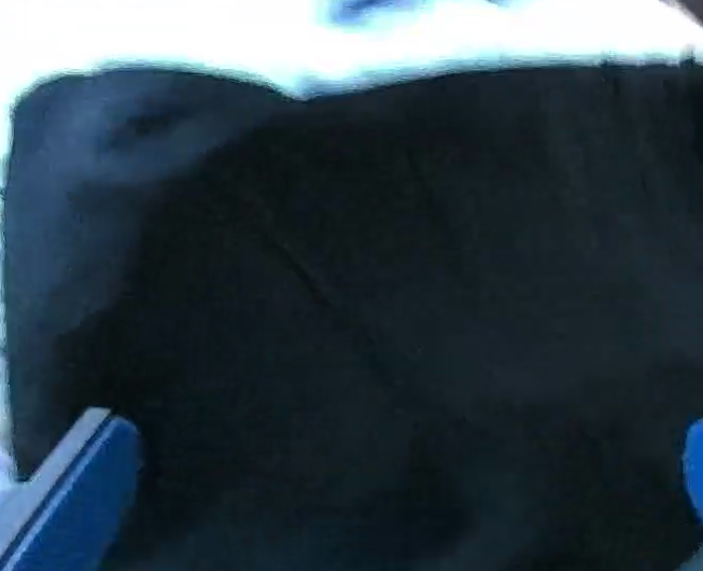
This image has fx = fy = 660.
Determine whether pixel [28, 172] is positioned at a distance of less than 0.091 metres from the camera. No.
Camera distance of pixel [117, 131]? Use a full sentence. The distance from the camera to pixel [117, 131] is 0.168 metres.
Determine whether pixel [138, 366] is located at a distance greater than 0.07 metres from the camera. Yes.
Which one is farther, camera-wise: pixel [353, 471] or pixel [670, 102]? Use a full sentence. In terms of distance to the camera, between pixel [353, 471] and pixel [670, 102] the larger belongs to pixel [670, 102].
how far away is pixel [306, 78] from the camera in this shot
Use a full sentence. The range from the camera to pixel [306, 78] is 0.343 metres.
